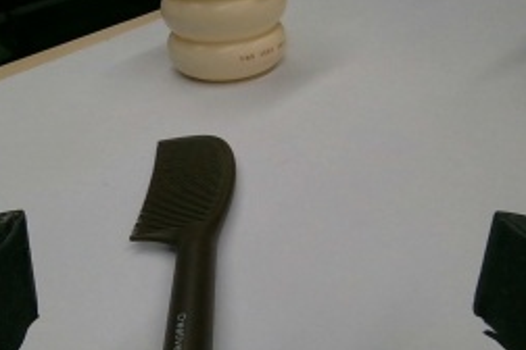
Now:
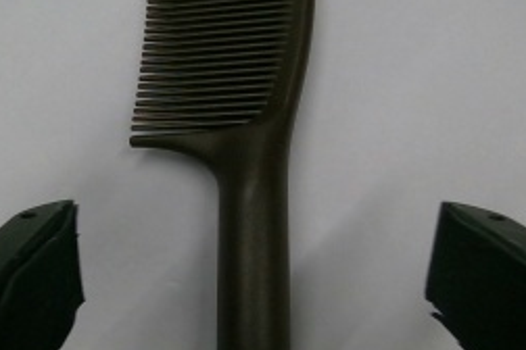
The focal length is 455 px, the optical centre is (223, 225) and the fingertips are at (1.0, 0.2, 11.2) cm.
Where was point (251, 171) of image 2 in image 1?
[194, 242]
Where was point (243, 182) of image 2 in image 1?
[189, 245]
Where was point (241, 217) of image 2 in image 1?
[186, 258]
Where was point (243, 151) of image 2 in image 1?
[190, 232]
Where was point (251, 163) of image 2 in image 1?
[195, 238]
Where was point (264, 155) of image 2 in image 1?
[202, 234]
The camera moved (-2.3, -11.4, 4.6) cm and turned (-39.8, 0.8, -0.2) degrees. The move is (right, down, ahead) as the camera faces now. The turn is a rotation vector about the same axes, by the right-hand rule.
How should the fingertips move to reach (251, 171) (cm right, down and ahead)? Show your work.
Same point in image 1: (194, 242)
Lens distortion: small
Without the rotation = (194, 242) rotated by (39.8, -0.8, 0.2) degrees = (179, -127)
Parallax in y = -127 − 171 = -298 px
Pixels from centre = -127 − 225 = -352 px
Depth = (focal length × move down − pixels from centre × move ahead) / parallax = (455 × (-11.4) − (-352) × 4.6) / (-298) = (-5187 − (-1619.2)) / (-298) = -3567.8 / (-298) = 12.0 cm
Right of the camera = (x − centre x) × depth / focal length = (251 − 223) × 12.0 / 455 = 0.7 cm
Down from the camera = (y − centre y) × depth / focal length = (171 − 225) × 12.0 / 455 = -1.4 cm
Offset = (right, down, depth) − fingertips = (0.7, -1.4, 12.0) − (1.0, 0.2, 11.2) = (-0.3, -1.6, 0.8) cm
Between the fingers? maybe
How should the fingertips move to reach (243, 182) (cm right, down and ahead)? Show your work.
Same point in image 1: (189, 245)
Lens distortion: small
Without the rotation = (189, 245) rotated by (39.8, -0.8, 0.2) degrees = (173, -122)
Parallax in y = -122 − 182 = -304 px
Pixels from centre = -122 − 225 = -347 px
Depth = (focal length × move down − pixels from centre × move ahead) / parallax = (455 × (-11.4) − (-347) × 4.6) / (-304) = (-5187 − (-1596.2)) / (-304) = -3590.8 / (-304) = 11.8 cm
Right of the camera = (x − centre x) × depth / focal length = (243 − 223) × 11.8 / 455 = 0.5 cm
Down from the camera = (y − centre y) × depth / focal length = (182 − 225) × 11.8 / 455 = -1.1 cm
Offset = (right, down, depth) − fingertips = (0.5, -1.1, 11.8) − (1.0, 0.2, 11.2) = (-0.5, -1.3, 0.6) cm
Between the fingers? maybe
